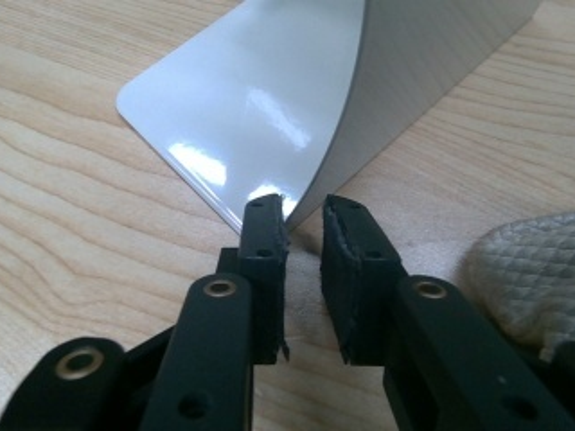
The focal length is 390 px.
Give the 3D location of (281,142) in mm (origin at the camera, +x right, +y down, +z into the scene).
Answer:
(-2, -24, 130)

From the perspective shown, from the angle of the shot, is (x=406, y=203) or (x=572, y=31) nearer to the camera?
(x=406, y=203)

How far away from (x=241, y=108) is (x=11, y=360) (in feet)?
0.341

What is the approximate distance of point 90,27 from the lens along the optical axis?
16.1 centimetres

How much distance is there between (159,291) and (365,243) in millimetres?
65

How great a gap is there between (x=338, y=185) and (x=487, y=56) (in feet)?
0.270

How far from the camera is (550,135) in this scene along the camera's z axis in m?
0.127

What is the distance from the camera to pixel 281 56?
140 mm

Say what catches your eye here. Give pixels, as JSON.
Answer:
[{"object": "quilted cloth", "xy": [574, 261]}]

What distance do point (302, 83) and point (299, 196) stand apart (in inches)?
1.84

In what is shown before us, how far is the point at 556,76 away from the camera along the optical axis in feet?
0.451

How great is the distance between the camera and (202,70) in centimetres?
14.3

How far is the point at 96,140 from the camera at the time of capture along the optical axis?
0.136m

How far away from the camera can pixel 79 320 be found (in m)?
0.109

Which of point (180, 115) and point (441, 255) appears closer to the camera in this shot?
point (441, 255)

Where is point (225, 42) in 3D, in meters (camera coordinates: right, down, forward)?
(-0.024, -0.066, 0.147)

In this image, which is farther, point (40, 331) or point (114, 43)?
point (114, 43)

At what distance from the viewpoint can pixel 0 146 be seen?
137mm
